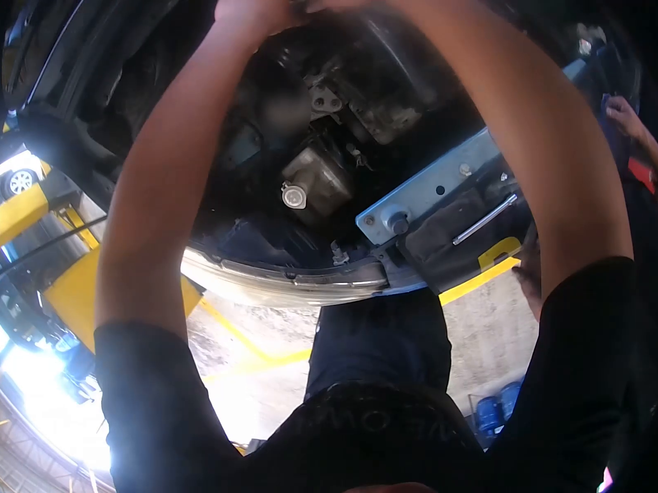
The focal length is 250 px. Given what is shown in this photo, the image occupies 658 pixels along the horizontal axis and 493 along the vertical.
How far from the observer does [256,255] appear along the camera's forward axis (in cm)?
42.0

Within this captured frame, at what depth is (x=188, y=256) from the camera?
0.389 metres

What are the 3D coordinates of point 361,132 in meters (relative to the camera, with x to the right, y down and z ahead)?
(0.075, -0.243, 0.502)

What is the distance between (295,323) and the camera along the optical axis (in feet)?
5.806

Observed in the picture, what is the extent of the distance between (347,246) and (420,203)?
20.5 centimetres

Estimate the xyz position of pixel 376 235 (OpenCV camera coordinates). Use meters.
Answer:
(0.083, -0.019, 0.437)

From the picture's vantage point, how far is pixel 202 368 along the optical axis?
240.3cm

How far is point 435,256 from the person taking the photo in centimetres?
43.6

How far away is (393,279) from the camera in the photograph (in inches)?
19.00

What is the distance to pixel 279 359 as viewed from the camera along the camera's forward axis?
2.059m

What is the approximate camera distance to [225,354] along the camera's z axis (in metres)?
2.148

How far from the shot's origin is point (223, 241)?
16.36 inches

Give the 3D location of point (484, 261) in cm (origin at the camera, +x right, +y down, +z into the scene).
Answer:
(29.8, 2.7, 41.6)
